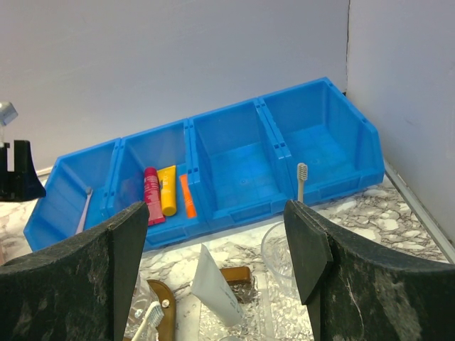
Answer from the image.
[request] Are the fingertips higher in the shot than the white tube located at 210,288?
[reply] Yes
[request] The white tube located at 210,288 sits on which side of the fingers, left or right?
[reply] Left
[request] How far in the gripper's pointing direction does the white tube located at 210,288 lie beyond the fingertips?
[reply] About 0.4 inches
